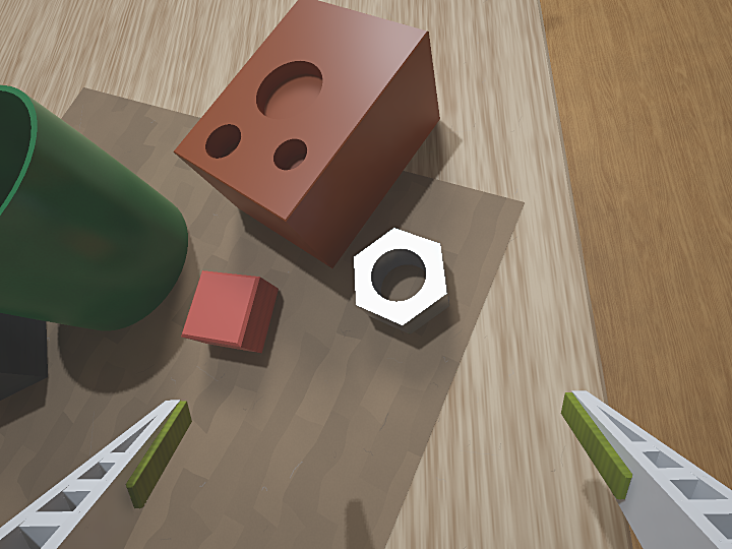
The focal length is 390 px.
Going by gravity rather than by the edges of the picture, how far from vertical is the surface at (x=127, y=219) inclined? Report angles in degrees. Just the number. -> 2
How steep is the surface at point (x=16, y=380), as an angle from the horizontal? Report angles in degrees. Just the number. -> 90
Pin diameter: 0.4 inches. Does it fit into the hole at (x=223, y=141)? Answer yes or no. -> Yes
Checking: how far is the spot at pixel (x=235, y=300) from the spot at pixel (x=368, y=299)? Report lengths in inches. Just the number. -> 2.5
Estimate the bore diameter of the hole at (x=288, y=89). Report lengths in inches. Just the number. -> 1.3
